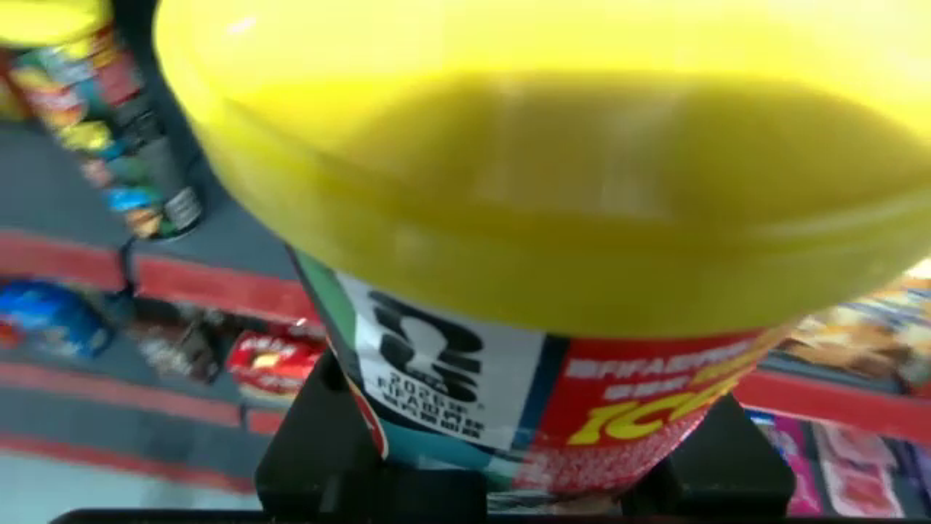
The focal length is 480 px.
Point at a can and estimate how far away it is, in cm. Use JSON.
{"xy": [76, 77], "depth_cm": 31.3}
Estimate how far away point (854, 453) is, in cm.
79.9
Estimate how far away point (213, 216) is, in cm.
47.6
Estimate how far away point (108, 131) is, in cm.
34.9
